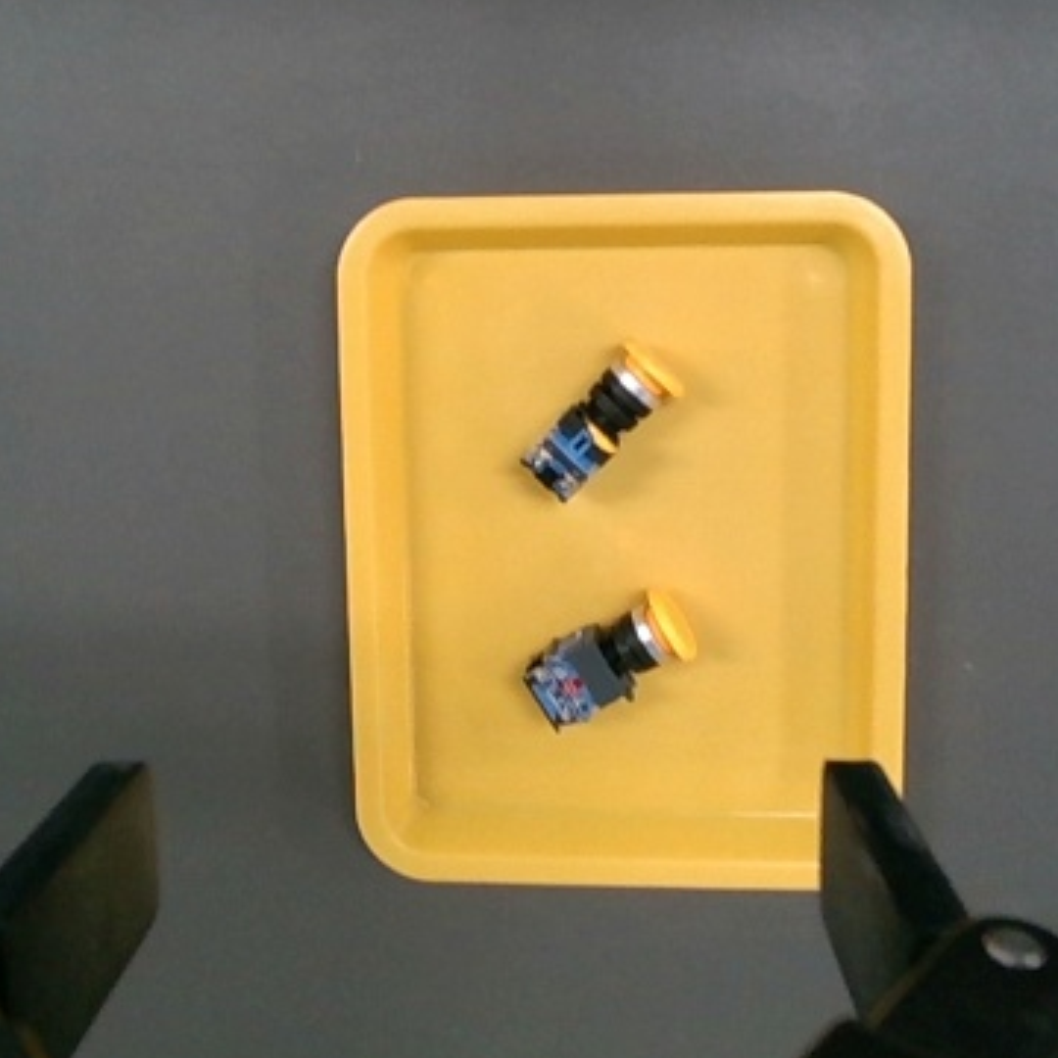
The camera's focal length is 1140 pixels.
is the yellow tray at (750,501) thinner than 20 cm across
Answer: no
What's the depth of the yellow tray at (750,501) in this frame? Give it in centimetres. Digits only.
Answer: 56.0
